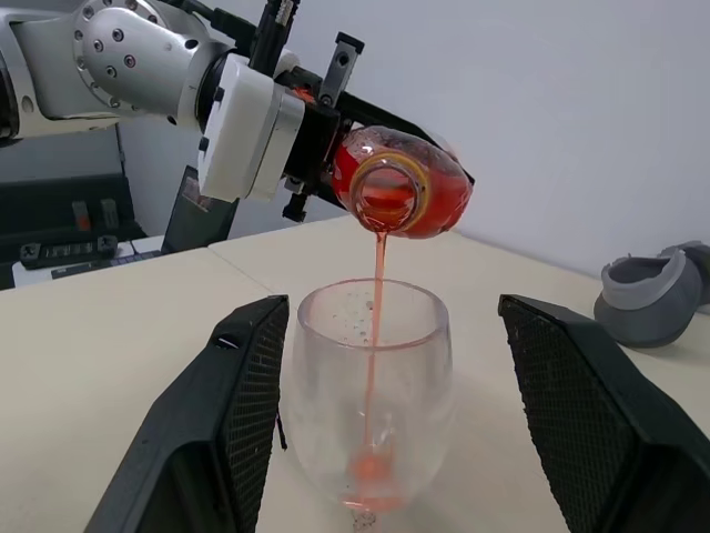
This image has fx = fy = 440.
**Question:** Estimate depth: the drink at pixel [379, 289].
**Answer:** 21.4 cm

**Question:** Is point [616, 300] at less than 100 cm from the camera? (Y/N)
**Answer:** Y

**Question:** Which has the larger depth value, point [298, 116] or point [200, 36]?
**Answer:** Point [200, 36]

